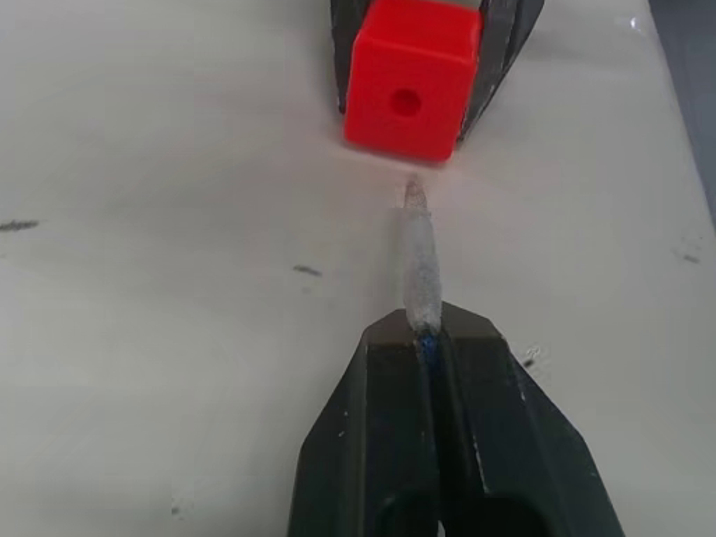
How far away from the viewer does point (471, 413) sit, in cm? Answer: The depth is 6.4 cm.
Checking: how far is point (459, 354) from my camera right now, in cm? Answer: Its depth is about 7.2 cm.
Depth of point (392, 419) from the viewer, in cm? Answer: Maybe 6.3 cm.
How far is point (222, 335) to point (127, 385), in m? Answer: approx 0.020 m
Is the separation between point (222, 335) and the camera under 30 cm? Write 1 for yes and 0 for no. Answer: 1
